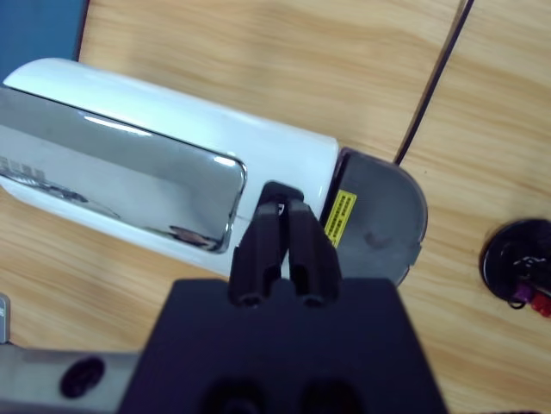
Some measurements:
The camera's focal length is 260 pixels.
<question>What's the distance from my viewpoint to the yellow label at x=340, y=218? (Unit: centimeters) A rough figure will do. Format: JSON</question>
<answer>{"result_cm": 18}</answer>
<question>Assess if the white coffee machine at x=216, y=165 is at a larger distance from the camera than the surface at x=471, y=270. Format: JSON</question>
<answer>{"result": false}</answer>
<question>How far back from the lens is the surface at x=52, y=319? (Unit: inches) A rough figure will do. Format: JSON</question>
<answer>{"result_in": 17}</answer>
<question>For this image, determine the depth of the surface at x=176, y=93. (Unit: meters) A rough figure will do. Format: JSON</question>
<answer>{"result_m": 0.15}</answer>
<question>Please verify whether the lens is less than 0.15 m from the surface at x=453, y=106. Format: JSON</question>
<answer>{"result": false}</answer>
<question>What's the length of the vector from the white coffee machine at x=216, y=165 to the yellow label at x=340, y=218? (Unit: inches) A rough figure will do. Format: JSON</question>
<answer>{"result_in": 4}</answer>
